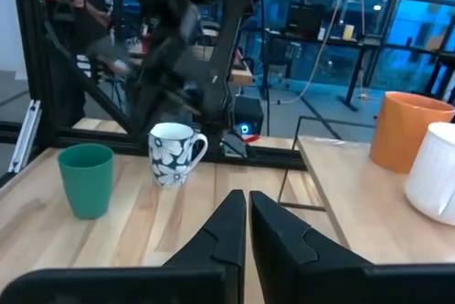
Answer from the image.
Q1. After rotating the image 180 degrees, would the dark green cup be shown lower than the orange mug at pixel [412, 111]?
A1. No

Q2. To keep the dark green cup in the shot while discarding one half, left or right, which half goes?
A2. Right

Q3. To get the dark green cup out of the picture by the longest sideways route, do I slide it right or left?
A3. Right

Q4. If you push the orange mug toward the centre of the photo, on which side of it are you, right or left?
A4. Right

